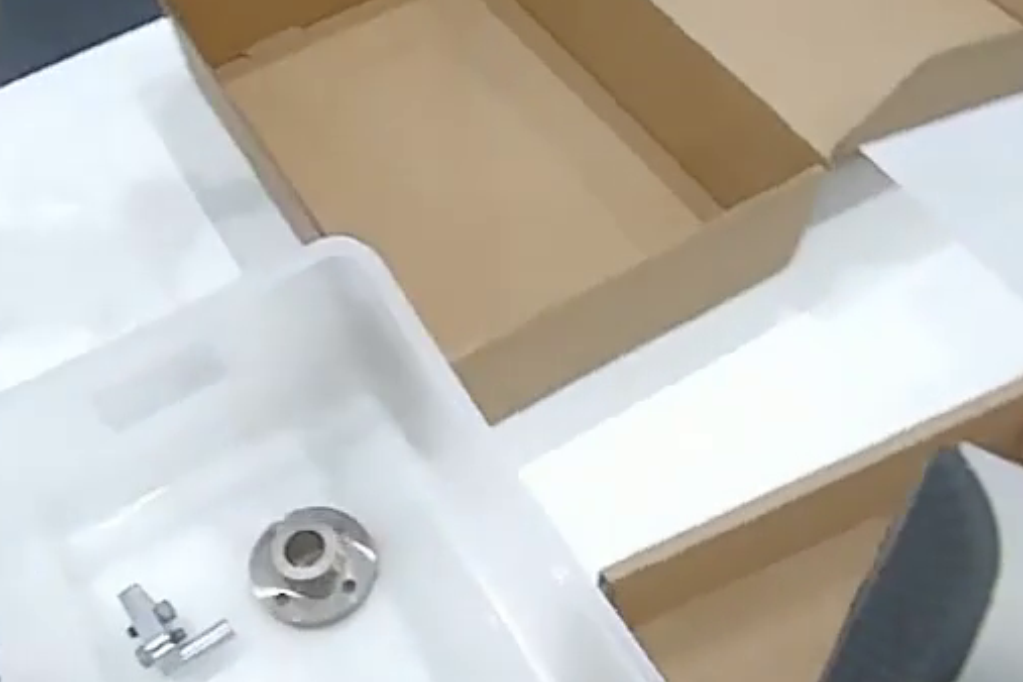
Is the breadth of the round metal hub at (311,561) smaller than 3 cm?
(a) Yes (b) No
b
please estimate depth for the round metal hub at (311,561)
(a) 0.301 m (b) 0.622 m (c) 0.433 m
c
